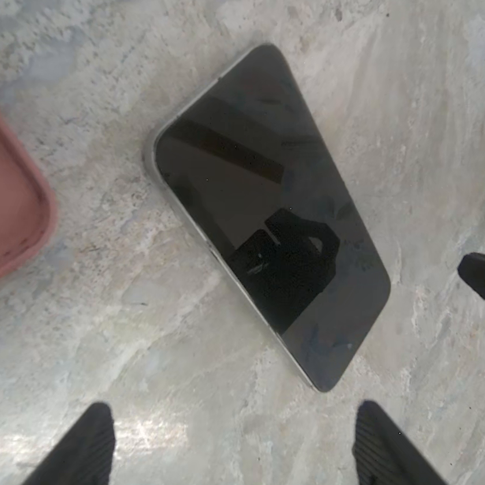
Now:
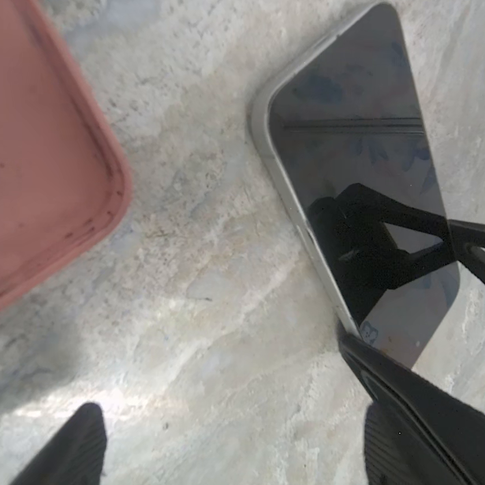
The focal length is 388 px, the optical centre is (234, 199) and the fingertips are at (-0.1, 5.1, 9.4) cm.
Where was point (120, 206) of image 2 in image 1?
[49, 226]
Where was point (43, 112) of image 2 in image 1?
out of view
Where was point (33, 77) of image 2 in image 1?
out of view
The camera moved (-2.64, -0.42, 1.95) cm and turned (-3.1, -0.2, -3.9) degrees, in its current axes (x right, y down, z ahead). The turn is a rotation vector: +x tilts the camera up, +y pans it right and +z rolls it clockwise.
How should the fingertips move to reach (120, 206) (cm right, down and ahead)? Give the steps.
Match in image 1: (49, 226)
Lens distortion: small
Corrected for the turn = (49, 226) rotated by (3.1, 0.2, 3.9) degrees = (50, 192)
Disparity in x = 50 - 120 = -70 px
Pixels from centre = 50 - 234 = -184 px
Depth = (focal length * move right - pixels from centre * move ahead) / disparity = (388 * (-2.64) - (-184) * 1.95) / (-70) = (-1024.32 - (-358.8)) / (-70) = -665.52 / (-70) = 9.5 cm
Right of the camera = (x - centre x) * depth / focal length = (120 - 234) * 9.5 / 388 = -2.8 cm
Down from the camera = (y - centre y) * depth / focal length = (206 - 199) * 9.5 / 388 = 0.2 cm
Offset = (right, down, depth) - fingertips = (-2.8, 0.2, 9.5) - (-0.1, 5.1, 9.4) = (-2.7, -4.9, 0.1) cm
Between the fingers? no
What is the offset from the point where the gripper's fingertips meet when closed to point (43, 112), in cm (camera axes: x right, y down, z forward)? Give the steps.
Match in image 1: out of view, so can't triangulate
Depth by eye ≈ 8.8 cm
Right of the camera ≈ -4.3 cm
Down from the camera ≈ -1.8 cm
Offset = (right, down, depth) - fingertips = (-4.3, -1.8, 8.8) - (-0.1, 5.1, 9.4) = (-4.2, -6.9, -0.6) cm
Between the fingers? no
